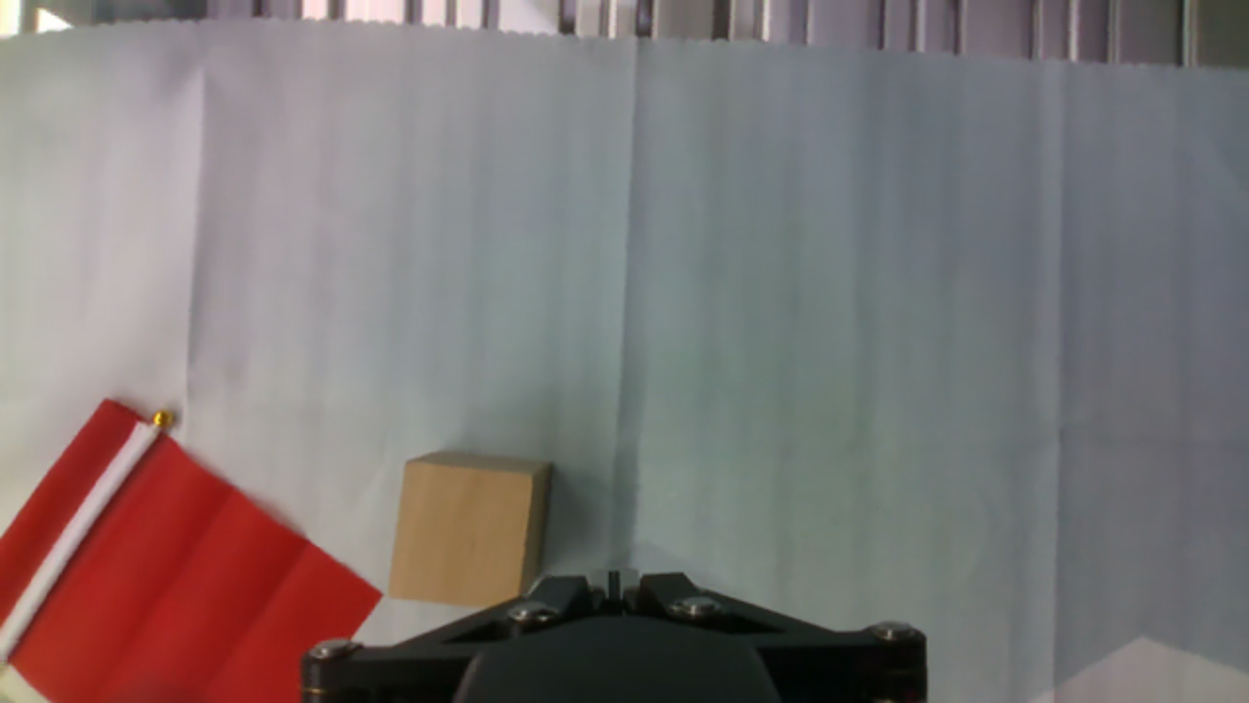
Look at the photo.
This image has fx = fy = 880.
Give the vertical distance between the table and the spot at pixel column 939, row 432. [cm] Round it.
about 0 cm

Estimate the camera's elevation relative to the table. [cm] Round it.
about 45 cm

